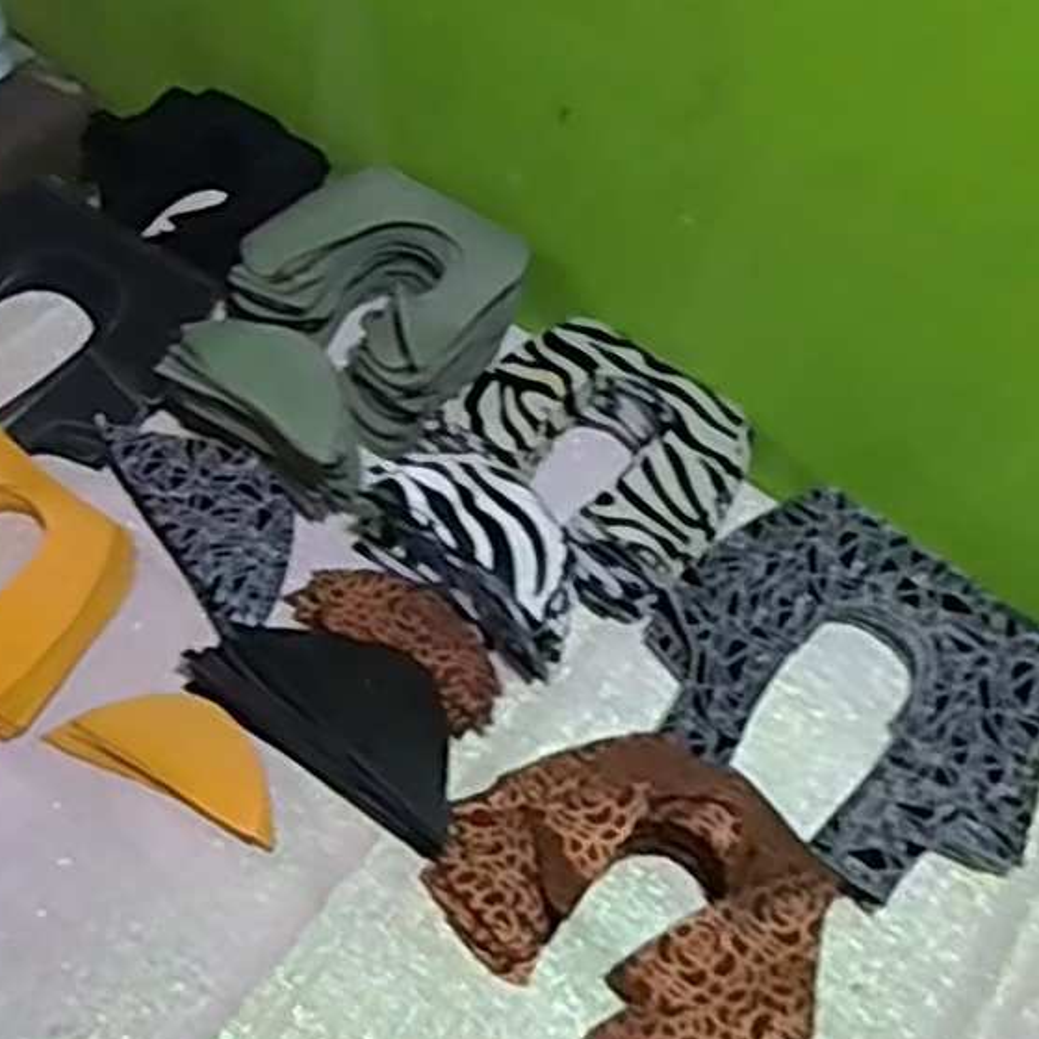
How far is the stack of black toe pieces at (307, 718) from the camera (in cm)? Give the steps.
Edges: (188, 653), (447, 838)
Actual size ≈ 15.8 cm
Size in pixels = √((447 - 188)² + (838 - 653)²) = 318 px
Focal length ≈ 1280 px
Depth = focal length · actual size / size in pixels = 1280 · 15.8 / 318 = 63.6 cm
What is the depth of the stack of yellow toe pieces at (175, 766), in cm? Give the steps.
Edges: (51, 729), (275, 840)
Actual size ≈ 12.4 cm
Size in pixels = √((275 - 51)² + (840 - 729)²) = 250 px
Depth = focal length · actual size / size in pixels = 1280 · 12.4 / 250 = 63.5 cm
